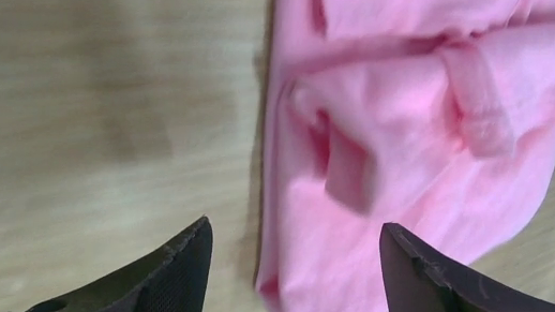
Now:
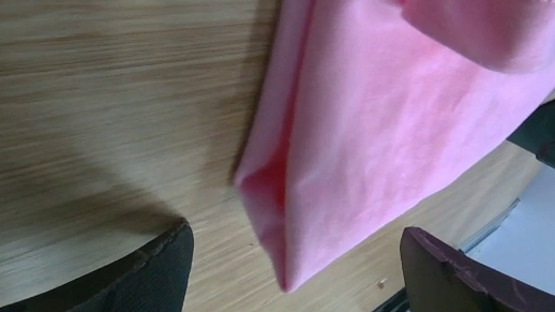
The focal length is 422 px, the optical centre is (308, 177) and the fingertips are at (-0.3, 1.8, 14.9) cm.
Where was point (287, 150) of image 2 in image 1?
[278, 265]
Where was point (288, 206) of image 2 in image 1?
[282, 301]
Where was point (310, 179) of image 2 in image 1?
[295, 283]
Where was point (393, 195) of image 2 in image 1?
[376, 295]
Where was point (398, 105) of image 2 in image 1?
[360, 233]
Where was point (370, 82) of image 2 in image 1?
[333, 217]
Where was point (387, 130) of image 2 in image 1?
[357, 249]
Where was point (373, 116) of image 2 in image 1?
[343, 238]
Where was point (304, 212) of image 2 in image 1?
[293, 306]
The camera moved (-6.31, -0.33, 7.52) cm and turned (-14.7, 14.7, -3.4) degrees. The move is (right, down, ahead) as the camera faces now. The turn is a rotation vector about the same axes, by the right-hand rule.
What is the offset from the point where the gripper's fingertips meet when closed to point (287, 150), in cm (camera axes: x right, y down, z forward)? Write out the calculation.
Same point in image 1: (278, 265)
Lens distortion: small
Corrected for the turn = (278, 265) rotated by (14.7, -14.7, 3.4) degrees = (164, 151)
Parallax in x = 164 - 287 = -123 px
Pixels from centre = 164 - 308 = -144 px
Depth = (focal length · move right - pixels from centre · move ahead) / parallax = (422 · (-6.31) - (-144) · 7.52) / (-123) = (-2662.82 - (-1082.88)) / (-123) = -1579.94 / (-123) = 12.8 cm
Right of the camera = (x - centre x) · depth / focal length = (287 - 308) · 12.8 / 422 = -0.6 cm
Down from the camera = (y - centre y) · depth / focal length = (150 - 177) · 12.8 / 422 = -0.8 cm
Offset = (right, down, depth) - fingertips = (-0.6, -0.8, 12.8) - (-0.3, 1.8, 14.9) = (-0.3, -2.6, -2.1) cm
Between the fingers? no
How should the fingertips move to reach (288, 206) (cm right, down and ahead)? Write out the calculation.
Same point in image 1: (282, 301)
Lens distortion: small
Corrected for the turn = (282, 301) rotated by (14.7, -14.7, 3.4) degrees = (168, 187)
Parallax in x = 168 - 288 = -120 px
Pixels from centre = 168 - 308 = -140 px
Depth = (focal length · move right - pixels from centre · move ahead) / parallax = (422 · (-6.31) - (-140) · 7.52) / (-120) = (-2662.82 - (-1052.8)) / (-120) = -1610.02 / (-120) = 13.4 cm
Right of the camera = (x - centre x) · depth / focal length = (288 - 308) · 13.4 / 422 = -0.6 cm
Down from the camera = (y - centre y) · depth / focal length = (206 - 177) · 13.4 / 422 = 0.9 cm
Offset = (right, down, depth) - fingertips = (-0.6, 0.9, 13.4) - (-0.3, 1.8, 14.9) = (-0.3, -0.9, -1.5) cm
Between the fingers? maybe
